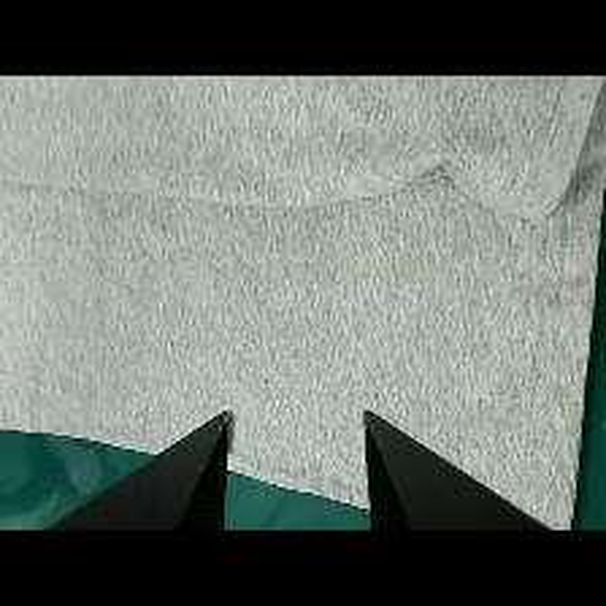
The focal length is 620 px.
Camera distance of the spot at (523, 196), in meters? Depth: 0.268 m.
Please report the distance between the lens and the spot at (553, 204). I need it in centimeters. The camera is 26.3 cm from the spot at (553, 204).
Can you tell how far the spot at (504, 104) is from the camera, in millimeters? 263 mm.
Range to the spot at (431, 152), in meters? Close to 0.280 m.
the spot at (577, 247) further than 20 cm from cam Yes
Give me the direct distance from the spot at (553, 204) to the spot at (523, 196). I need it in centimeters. Looks like 1.2 cm.
